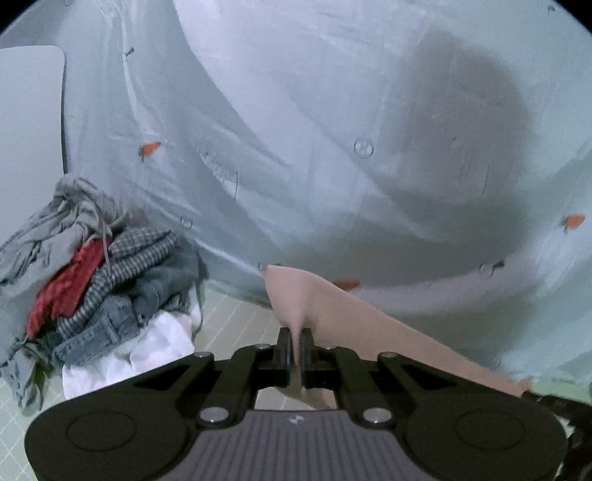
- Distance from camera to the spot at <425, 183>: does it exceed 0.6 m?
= No.
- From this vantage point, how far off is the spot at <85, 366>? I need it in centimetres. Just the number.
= 27.4
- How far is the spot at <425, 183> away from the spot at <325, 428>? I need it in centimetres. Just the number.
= 38.8
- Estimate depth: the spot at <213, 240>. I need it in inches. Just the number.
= 19.8
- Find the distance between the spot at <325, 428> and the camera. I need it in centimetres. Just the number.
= 5.5
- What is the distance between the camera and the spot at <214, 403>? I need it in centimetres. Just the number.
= 6.3
